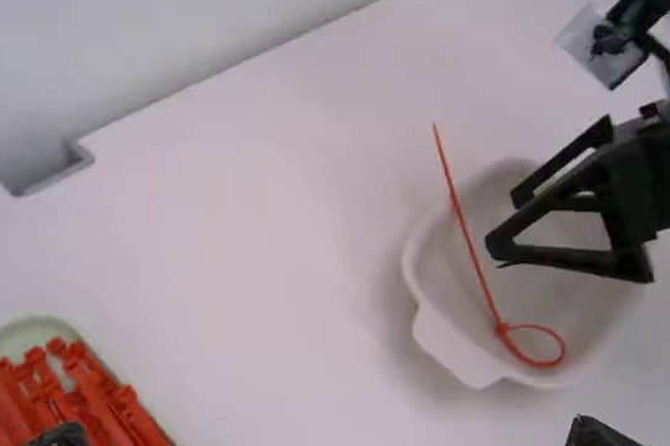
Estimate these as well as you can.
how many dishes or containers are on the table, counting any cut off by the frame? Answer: Two
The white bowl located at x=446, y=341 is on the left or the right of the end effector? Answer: Right.
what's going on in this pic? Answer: A black gripper finger is over a white bowl with a looped red zip tie in it, on a pale tabletop, with a dish of red plastic pieces at the lower left.
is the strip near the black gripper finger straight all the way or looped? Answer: It's looped at its lower end, with the rest sticking out as a long, nearly straight tail.
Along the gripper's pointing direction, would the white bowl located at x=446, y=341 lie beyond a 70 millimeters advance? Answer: Yes.
